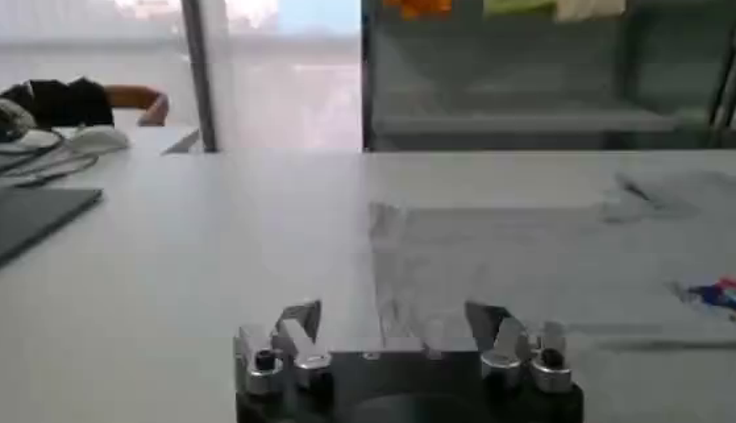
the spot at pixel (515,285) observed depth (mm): 384
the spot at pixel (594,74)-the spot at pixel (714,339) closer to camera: spot at pixel (714,339)
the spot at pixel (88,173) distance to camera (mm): 665
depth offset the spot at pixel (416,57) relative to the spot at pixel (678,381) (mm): 1264
